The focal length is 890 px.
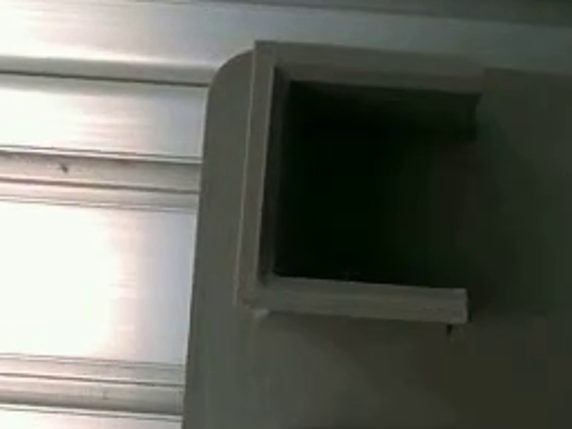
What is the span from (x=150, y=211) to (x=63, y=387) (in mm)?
38

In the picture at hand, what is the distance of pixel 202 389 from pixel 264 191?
0.174 feet

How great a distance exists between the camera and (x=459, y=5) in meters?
0.171

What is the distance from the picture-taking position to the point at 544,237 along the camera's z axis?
159 mm

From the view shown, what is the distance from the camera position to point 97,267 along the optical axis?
0.572ft

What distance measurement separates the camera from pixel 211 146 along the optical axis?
0.557 ft

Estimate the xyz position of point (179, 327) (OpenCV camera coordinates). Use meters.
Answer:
(-0.020, 0.022, 0.172)

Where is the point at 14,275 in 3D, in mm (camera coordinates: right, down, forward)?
(-51, 12, 176)

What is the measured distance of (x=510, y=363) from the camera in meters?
0.158

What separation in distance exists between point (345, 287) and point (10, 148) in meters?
0.084

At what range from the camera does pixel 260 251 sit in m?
0.126

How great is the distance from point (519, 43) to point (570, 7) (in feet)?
0.040

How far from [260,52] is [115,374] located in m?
0.075

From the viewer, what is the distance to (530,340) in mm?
158

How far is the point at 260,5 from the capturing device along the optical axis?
176mm

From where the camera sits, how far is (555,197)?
0.525ft

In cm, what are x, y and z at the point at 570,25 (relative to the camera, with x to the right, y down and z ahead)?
(5.5, -3.6, 16.8)
